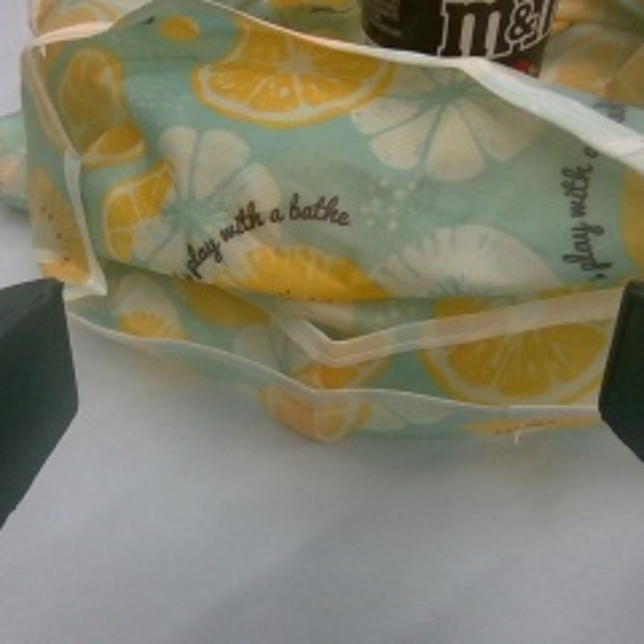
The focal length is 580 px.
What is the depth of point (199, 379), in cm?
15.8
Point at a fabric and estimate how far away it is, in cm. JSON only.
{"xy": [350, 221], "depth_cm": 12.3}
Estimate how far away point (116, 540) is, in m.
0.132
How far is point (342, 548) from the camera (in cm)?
12.7
